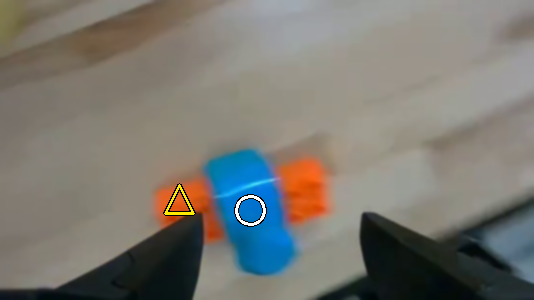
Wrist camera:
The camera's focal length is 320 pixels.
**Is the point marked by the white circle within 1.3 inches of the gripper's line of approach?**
Yes.

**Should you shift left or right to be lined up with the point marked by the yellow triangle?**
Left.

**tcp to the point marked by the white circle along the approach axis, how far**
1.8 inches.

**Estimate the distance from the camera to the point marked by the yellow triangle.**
6.7 inches.

